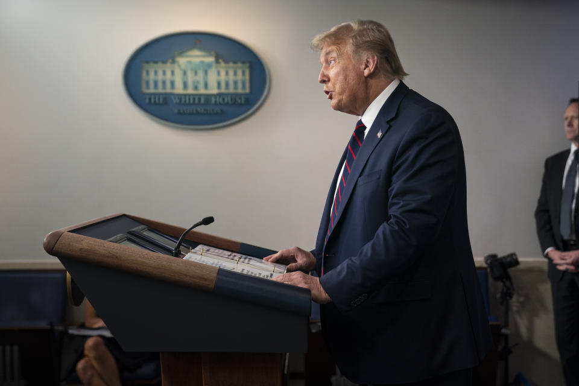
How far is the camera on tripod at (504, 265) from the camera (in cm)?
300.2
